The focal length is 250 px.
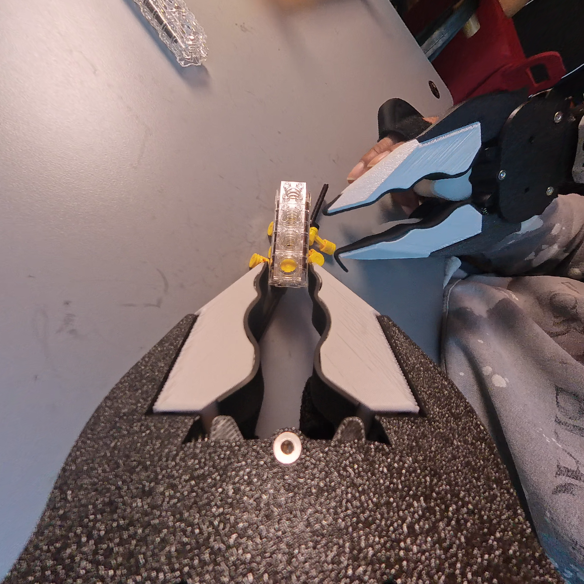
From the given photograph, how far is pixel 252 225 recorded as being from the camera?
0.551 ft

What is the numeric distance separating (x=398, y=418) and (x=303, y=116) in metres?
0.253

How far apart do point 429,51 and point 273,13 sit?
451 mm

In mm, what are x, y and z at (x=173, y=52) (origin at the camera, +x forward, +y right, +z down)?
(161, -78, -157)

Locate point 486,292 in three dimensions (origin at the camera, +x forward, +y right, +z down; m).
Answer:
(0.268, 0.212, 0.000)

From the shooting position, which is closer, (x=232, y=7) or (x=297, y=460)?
(x=297, y=460)

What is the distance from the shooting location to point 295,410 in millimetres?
152

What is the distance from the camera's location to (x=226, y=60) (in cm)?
19.0

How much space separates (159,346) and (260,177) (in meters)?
0.145

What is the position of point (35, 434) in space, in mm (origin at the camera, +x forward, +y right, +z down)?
(92, -96, 54)

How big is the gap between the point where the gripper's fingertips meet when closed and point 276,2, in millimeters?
288

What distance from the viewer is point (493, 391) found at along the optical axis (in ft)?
0.631

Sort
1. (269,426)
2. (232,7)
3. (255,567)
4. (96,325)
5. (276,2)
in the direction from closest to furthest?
(255,567) < (96,325) < (269,426) < (232,7) < (276,2)

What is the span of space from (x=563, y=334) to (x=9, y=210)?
379 millimetres

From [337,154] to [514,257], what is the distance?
263mm

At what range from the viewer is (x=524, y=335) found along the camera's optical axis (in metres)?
0.213

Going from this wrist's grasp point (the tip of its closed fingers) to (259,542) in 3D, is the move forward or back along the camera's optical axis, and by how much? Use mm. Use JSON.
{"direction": "back", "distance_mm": 113}

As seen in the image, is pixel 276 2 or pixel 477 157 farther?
pixel 276 2

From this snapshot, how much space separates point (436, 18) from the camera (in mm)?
490

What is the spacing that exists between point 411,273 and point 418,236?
111 millimetres

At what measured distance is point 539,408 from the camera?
17.8cm

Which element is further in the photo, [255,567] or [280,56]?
[280,56]

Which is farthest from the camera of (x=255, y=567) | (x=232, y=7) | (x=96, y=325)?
(x=232, y=7)

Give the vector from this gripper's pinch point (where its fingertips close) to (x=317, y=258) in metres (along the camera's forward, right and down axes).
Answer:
(0.019, 0.018, -0.009)

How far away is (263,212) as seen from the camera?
17.6 centimetres

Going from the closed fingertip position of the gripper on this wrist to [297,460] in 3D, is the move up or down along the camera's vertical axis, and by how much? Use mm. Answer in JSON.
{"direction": "down", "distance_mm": 49}

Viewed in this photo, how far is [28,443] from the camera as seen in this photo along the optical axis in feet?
0.297
